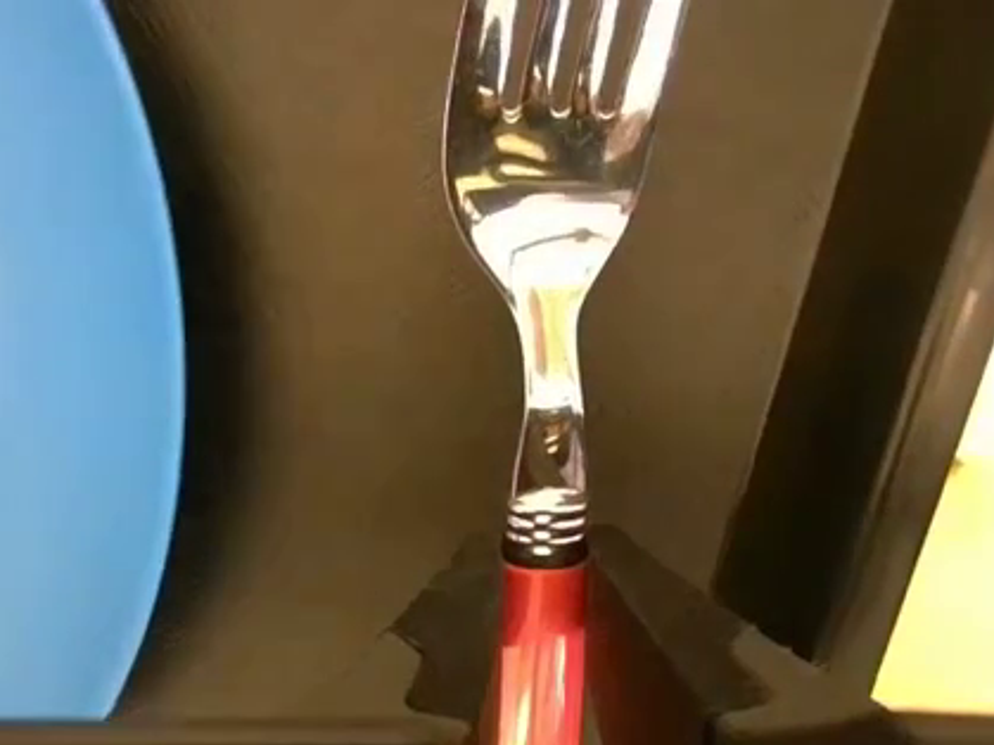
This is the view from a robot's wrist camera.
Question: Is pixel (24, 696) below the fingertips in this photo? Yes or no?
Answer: Yes

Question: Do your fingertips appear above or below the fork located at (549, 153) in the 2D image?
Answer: Below

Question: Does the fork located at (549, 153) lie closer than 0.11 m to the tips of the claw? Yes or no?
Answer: Yes

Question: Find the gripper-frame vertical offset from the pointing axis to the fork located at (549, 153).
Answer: 0.055 m up

